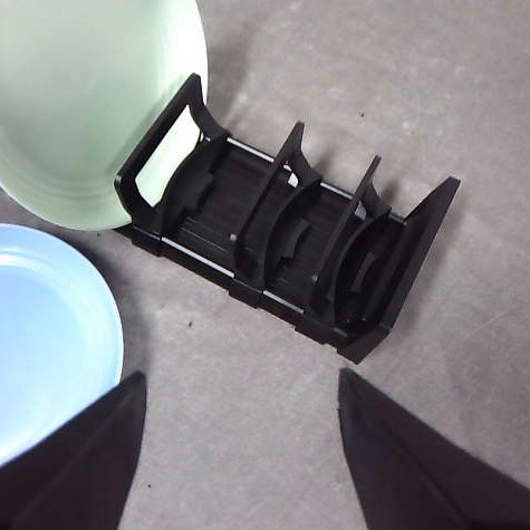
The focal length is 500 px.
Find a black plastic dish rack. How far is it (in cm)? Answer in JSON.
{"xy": [309, 237], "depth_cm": 35.7}
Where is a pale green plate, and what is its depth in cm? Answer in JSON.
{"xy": [60, 83], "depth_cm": 32.3}
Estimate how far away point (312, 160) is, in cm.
42.0
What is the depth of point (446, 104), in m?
0.446
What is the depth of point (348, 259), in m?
0.333
